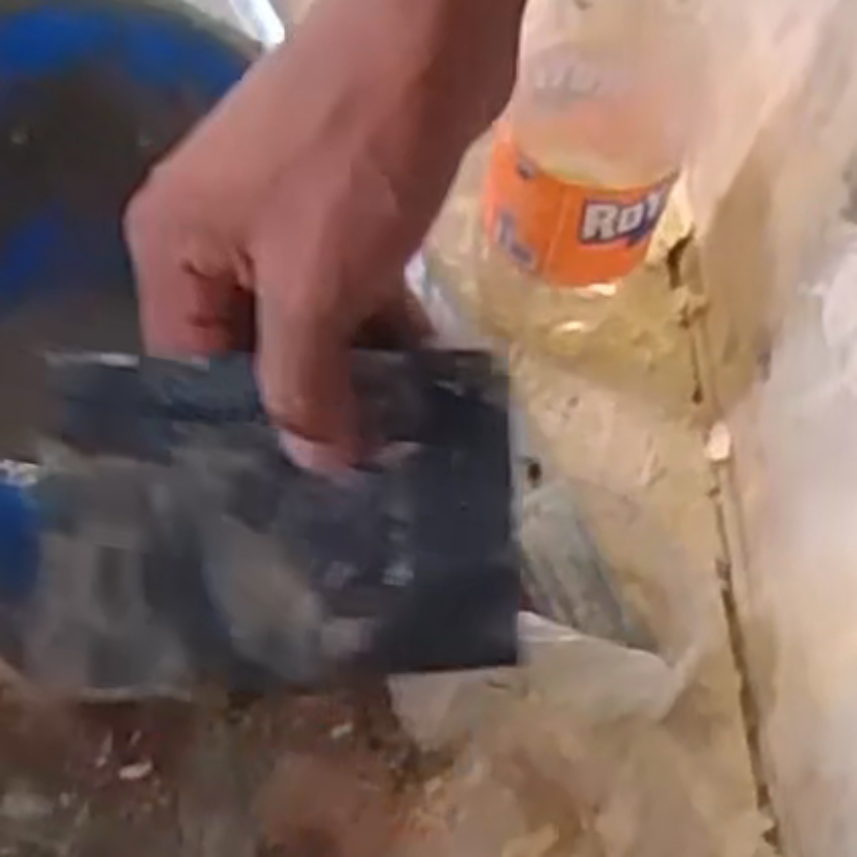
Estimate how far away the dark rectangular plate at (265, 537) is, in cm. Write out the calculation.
Opposite edges: (40, 522), (516, 522)
Physical span ≈ 13.2 cm
Span in pixels = 516 − 40 = 476 px
Focal length ≈ 1380 px
Distance from the camera = focal length × physical span / span in pixels = 1380 × 13.2 / 476 = 38.3 cm
